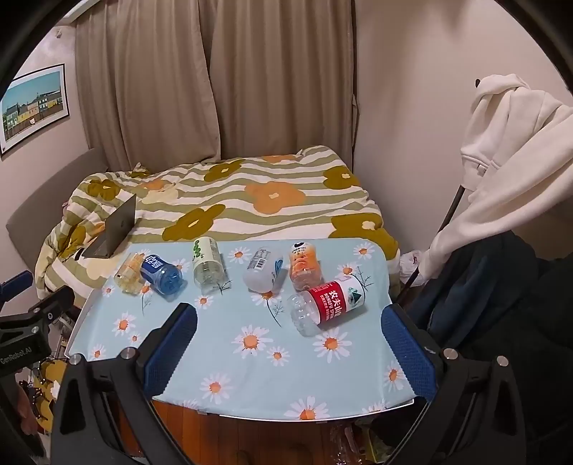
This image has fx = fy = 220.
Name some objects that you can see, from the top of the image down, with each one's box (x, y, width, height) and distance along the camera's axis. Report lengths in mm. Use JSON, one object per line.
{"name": "striped floral blanket", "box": [35, 146, 363, 161], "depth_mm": 1054}
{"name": "laptop", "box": [82, 195, 54, 63], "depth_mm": 803}
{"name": "clear plastic bottle", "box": [192, 236, 34, 58], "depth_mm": 411}
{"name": "clear plastic bottle", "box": [289, 242, 33, 49], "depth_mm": 390}
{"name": "clear plastic bottle", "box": [243, 248, 40, 46], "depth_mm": 393}
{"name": "blue plastic bottle", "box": [141, 254, 42, 41], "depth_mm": 393}
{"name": "clear plastic bottle", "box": [114, 254, 31, 41], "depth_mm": 395}
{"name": "clear plastic bottle", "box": [286, 275, 79, 62], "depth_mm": 344}

